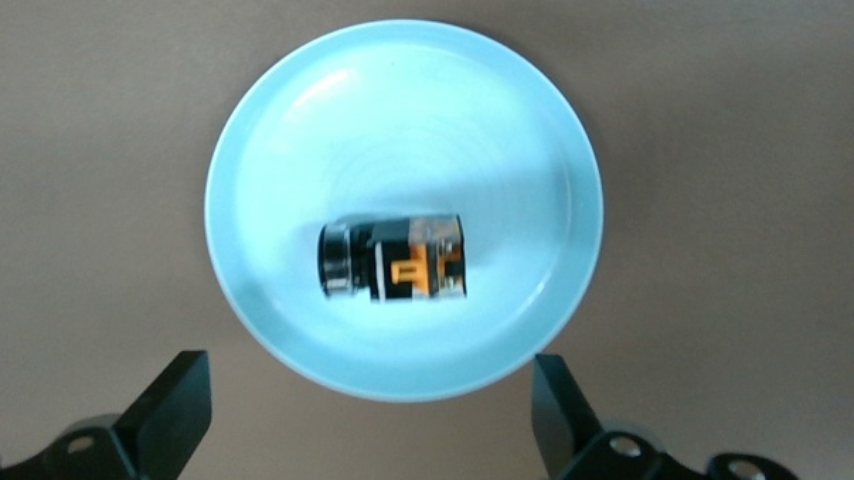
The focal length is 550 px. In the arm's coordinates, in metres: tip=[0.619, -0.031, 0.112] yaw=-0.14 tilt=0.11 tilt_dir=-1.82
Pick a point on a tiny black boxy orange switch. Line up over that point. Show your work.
Tiny black boxy orange switch: at (393, 259)
Going straight down, the gripper lands at: (383, 283)
Error right in the picture ≈ 0.004 m
Error up in the picture ≈ 0.011 m
Picture right, in the arm's axes = (cos(yaw), sin(yaw)) = (cos(-0.14), sin(-0.14)) = (0.990, -0.140)
Picture up, in the arm's axes = (-sin(yaw), cos(yaw)) = (0.140, 0.990)
Move = error right × picture right + error up × picture up = 0.004 × (0.990, -0.140) + 0.011 × (0.140, 0.990) = (0.005, 0.010) m
Target = tip + move = (0.619, -0.031) + (0.005, 0.010) = (0.624, -0.021) m
Length of the move = √(0.005² + 0.010²) = 0.011 m
Lined up before moving (within 0.02 m)? 0.011 < 0.02, so yes
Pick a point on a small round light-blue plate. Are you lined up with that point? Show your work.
Small round light-blue plate: at (415, 101)
Going straight down, the gripper lands at: (383, 283)
Error right in the picture ≈ 0.015 m
Error up in the picture ≈ 0.078 m
Picture right, in the arm's axes = (cos(yaw), sin(yaw)) = (cos(-0.14), sin(-0.14)) = (0.990, -0.140)
Picture up, in the arm's axes = (-sin(yaw), cos(yaw)) = (0.140, 0.990)
Move = error right × picture right + error up × picture up = 0.015 × (0.990, -0.140) + 0.078 × (0.140, 0.990) = (0.026, 0.075) m
Target = tip + move = (0.619, -0.031) + (0.026, 0.075) = (0.645, 0.044) m
Length of the move = √(0.026² + 0.075²) = 0.079 m
Lined up (within 0.02 m)? 0.079 ≥ 0.02, so no
